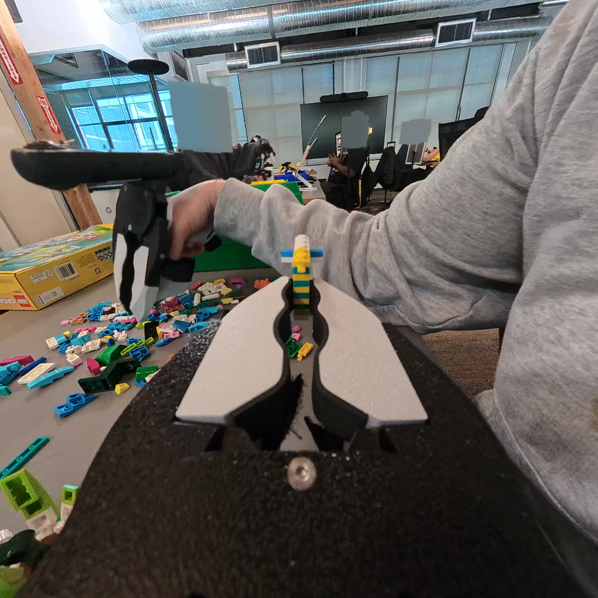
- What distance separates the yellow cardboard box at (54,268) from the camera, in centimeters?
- About 39.9 centimeters
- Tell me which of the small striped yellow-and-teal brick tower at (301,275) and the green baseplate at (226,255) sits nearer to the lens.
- The small striped yellow-and-teal brick tower
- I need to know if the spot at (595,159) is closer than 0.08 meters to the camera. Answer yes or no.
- No
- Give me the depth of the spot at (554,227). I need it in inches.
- About 6.4 inches
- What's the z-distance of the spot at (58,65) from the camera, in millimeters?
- About 3791 millimeters
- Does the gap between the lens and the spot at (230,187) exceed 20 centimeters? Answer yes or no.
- Yes
